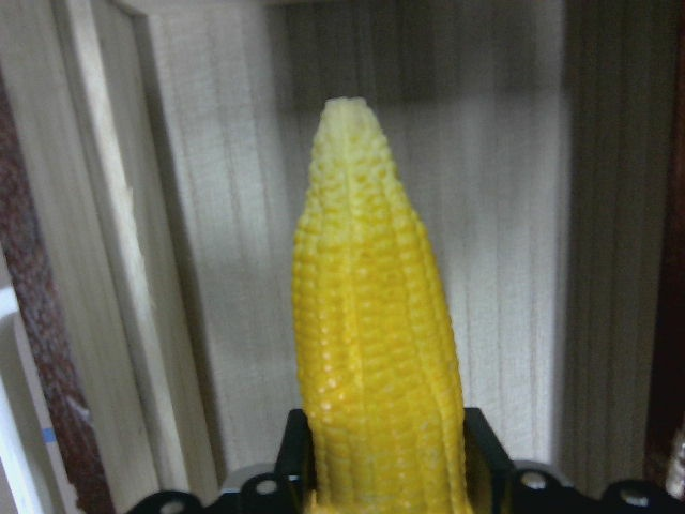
What's the camera depth reading for the corn at (377,356)?
Options: 6.8 cm | 13.1 cm
=> 13.1 cm
what in-plane offset gets the end effector aligned with the corn at (377,356) in the wrist cam view
Options: left by 0.4 cm / down by 3.5 cm | left by 0.4 cm / up by 3.5 cm
=> left by 0.4 cm / up by 3.5 cm
